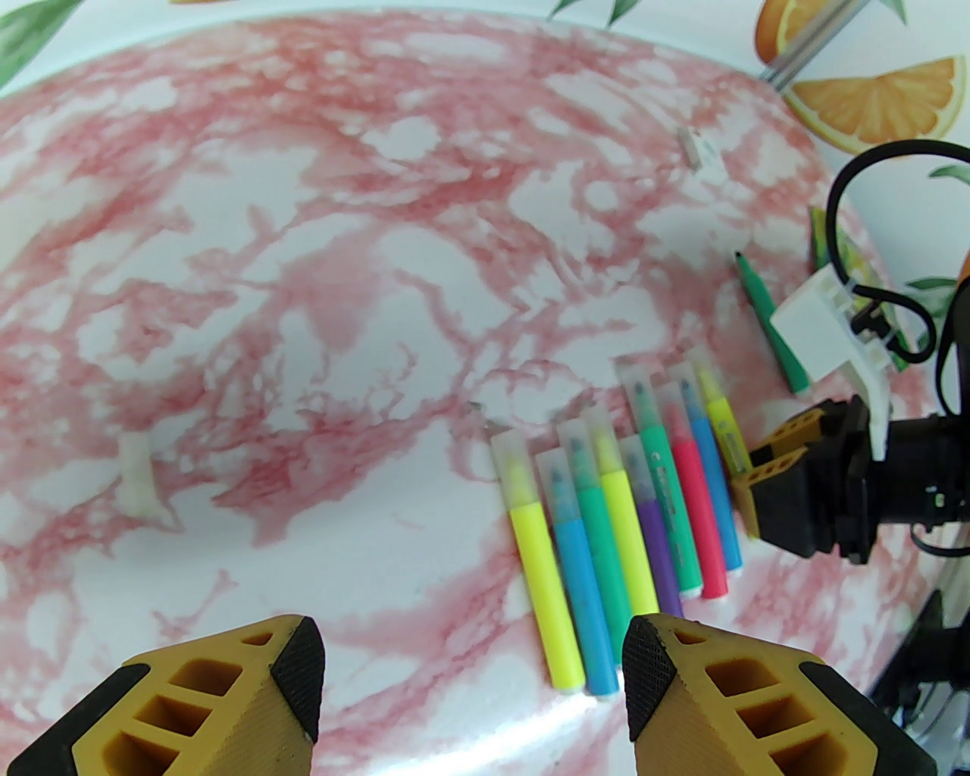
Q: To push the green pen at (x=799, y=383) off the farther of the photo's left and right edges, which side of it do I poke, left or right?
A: Right
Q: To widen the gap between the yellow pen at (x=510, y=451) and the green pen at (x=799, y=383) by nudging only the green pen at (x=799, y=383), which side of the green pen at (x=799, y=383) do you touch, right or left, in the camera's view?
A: Left
